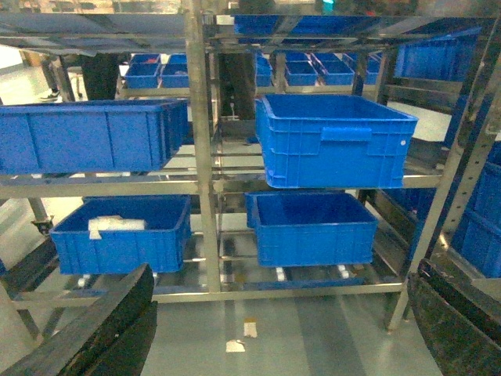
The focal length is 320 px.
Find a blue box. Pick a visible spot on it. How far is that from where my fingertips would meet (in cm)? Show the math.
Where the fingertips would meet: pixel (285, 267), depth ≈ 10.0 cm
Blue box: pixel (305, 229), depth ≈ 107.5 cm
Ahead = object depth - fingertip depth = 107.5 - 10.0 = 97.5 cm
Right of the fingertips ≈ 15.1 cm
Down from the fingertips ≈ 9.0 cm
Total distance = √(ahead² + right² + down²) = √(97.5² + 15.1² + 9.0²) = 99.1 cm
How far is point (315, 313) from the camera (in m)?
1.275
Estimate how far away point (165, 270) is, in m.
1.092
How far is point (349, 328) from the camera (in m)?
1.215
